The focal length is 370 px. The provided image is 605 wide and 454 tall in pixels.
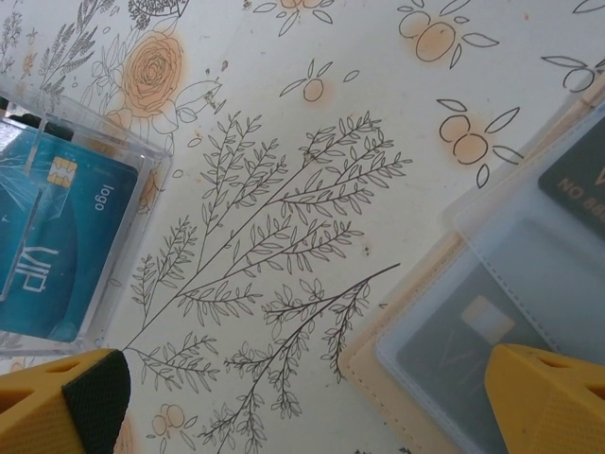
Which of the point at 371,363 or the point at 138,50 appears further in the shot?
the point at 138,50

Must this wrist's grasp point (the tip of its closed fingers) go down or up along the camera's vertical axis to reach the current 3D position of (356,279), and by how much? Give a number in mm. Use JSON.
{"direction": "up", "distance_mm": 18}

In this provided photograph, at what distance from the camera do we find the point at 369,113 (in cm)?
12.6

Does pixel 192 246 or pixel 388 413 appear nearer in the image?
pixel 388 413

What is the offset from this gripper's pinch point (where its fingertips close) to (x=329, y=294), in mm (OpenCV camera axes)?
(9, -12, 34)

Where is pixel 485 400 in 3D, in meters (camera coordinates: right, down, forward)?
(0.052, 0.048, 0.103)

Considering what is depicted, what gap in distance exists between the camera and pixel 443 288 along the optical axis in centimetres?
11.1

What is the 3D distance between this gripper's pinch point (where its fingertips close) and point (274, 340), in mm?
44

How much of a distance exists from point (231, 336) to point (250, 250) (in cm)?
3.5

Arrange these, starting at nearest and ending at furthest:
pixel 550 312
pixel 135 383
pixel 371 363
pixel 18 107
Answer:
pixel 550 312, pixel 371 363, pixel 18 107, pixel 135 383

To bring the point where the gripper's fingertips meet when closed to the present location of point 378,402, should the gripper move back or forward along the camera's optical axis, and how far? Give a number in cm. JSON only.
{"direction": "forward", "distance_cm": 2.4}

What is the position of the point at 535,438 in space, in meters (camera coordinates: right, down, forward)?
(0.049, 0.043, 0.075)

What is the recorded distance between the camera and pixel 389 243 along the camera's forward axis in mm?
120

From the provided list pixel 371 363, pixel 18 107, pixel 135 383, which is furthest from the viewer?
pixel 135 383

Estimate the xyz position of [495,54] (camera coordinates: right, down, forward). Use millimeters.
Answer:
(59, -51, 110)

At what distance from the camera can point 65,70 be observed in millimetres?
208

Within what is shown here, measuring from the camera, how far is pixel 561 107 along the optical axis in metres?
0.10

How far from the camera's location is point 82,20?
0.672ft

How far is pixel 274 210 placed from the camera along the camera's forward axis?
14.0cm

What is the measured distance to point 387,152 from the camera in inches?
4.81

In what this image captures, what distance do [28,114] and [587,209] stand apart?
0.19 metres

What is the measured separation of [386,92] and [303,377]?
0.333 ft

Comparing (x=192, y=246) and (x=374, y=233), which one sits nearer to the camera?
(x=374, y=233)

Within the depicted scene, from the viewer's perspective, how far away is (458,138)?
11.3 cm

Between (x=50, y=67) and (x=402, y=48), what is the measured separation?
0.672 feet

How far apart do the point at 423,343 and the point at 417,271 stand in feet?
0.07
